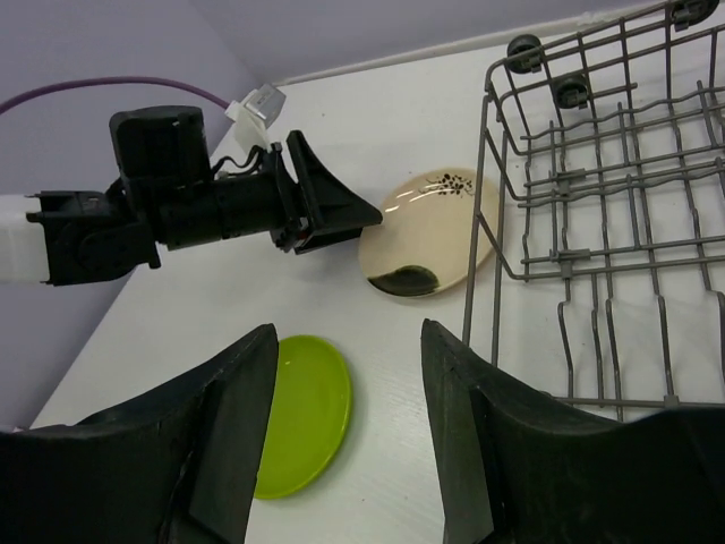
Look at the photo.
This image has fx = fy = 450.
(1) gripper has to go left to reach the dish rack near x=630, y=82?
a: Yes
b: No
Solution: b: No
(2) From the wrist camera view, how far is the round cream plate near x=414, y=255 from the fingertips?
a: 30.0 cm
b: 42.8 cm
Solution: a: 30.0 cm
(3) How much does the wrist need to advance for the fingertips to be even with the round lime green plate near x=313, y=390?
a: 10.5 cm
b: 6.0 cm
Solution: a: 10.5 cm
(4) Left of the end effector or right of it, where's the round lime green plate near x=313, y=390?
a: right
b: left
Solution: b: left
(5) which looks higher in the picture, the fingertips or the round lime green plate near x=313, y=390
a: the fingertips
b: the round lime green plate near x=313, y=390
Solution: a: the fingertips
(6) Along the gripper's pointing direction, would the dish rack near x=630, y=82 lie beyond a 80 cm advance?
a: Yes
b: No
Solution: b: No
